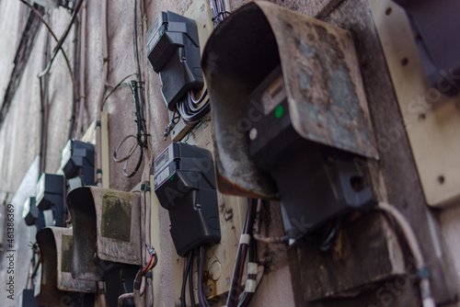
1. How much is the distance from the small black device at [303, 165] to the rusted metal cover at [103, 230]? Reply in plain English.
The rusted metal cover at [103, 230] lies at a distance from the small black device at [303, 165] of about 52 centimetres.
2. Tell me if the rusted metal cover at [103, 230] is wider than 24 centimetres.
nope
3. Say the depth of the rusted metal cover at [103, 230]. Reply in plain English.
The distance from the camera to the rusted metal cover at [103, 230] is 140 centimetres.
